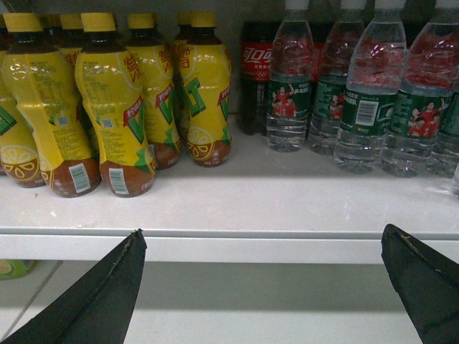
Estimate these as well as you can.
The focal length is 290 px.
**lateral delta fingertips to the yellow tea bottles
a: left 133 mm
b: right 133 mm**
a

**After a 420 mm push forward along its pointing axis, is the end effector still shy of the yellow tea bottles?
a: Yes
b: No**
b

